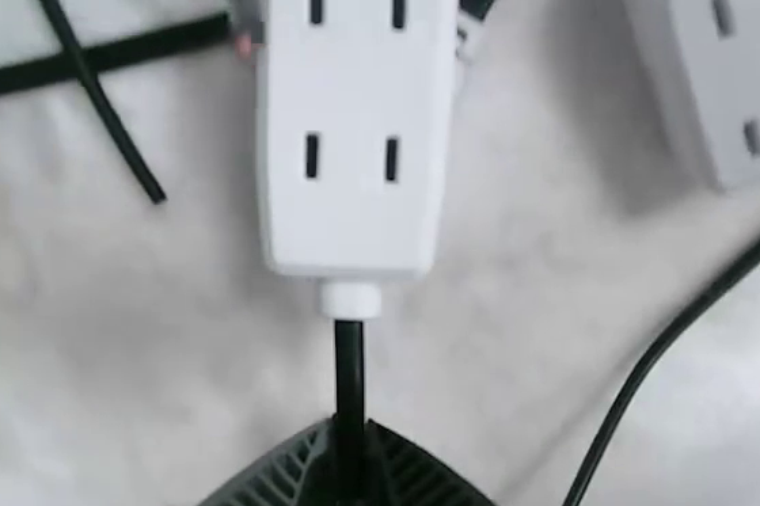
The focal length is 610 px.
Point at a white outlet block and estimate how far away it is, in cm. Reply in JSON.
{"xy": [352, 136], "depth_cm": 9.7}
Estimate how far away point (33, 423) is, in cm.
15.8
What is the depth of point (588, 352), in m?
0.15
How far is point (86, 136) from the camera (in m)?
0.12
